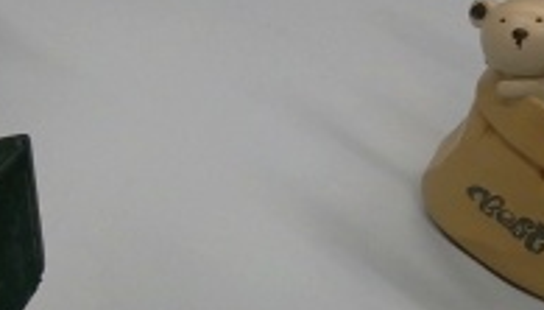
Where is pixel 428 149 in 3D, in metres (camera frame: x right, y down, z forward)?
(0.073, -0.003, 0.281)

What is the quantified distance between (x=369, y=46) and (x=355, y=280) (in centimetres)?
15.7

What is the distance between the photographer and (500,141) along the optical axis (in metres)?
0.201

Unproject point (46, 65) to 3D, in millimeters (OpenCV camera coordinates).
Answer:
(-113, -45, 302)

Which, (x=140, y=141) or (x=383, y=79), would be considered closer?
(x=140, y=141)

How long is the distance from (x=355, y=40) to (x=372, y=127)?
0.072 metres

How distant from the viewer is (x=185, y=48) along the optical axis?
1.053 feet

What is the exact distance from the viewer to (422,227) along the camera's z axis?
0.812ft

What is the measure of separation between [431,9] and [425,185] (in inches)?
6.62

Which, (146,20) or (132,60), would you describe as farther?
(146,20)

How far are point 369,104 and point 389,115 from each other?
11 mm

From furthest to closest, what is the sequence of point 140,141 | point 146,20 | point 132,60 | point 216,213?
point 146,20 > point 132,60 > point 140,141 > point 216,213

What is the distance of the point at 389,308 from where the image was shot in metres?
0.220

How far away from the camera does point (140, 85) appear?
29.7cm

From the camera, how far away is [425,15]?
0.367m

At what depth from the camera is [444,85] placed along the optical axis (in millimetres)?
317

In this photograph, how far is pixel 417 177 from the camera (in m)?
0.268

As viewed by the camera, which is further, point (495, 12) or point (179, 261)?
point (179, 261)

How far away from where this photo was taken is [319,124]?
11.32 inches

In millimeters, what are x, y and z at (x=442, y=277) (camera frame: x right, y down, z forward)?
(65, 46, 231)

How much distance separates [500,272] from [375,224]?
50 millimetres

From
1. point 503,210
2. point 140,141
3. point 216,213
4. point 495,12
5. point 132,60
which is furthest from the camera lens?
point 132,60

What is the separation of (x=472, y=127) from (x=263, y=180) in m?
0.090
